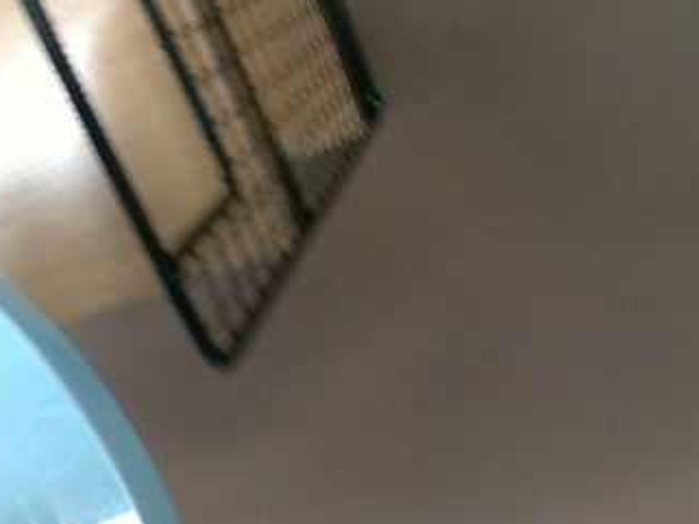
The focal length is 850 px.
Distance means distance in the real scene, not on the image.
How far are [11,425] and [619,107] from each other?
0.319 metres

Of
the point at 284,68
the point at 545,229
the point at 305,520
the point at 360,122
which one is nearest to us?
the point at 284,68

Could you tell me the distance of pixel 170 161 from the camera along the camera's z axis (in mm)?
274

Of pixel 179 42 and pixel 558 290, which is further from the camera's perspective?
pixel 558 290

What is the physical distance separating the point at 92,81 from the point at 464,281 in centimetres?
23.8

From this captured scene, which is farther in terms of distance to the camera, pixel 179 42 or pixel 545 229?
pixel 545 229

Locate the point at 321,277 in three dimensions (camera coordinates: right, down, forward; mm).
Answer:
(-16, 9, 463)

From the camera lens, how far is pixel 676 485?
46.9 centimetres

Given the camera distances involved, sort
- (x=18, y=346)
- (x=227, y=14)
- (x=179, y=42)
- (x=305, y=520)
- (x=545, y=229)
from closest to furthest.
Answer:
1. (x=18, y=346)
2. (x=179, y=42)
3. (x=227, y=14)
4. (x=545, y=229)
5. (x=305, y=520)

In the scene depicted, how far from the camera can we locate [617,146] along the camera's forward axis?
40.6 cm

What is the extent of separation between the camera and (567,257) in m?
0.431

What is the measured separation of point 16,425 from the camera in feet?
0.523

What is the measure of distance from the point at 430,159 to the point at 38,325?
298 millimetres

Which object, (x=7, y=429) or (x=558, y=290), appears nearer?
(x=7, y=429)

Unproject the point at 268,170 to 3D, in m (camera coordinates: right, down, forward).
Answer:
(-0.026, -0.029, 0.276)

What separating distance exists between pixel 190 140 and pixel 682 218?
0.817 feet

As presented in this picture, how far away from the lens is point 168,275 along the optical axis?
236 millimetres

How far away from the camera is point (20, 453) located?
6.32 inches

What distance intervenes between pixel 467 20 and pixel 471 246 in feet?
0.355

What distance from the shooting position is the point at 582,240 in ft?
1.397

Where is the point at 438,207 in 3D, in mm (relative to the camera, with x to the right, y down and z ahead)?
(43, -26, 434)

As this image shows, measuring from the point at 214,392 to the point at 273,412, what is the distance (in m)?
0.038

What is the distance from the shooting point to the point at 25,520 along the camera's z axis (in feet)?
0.537
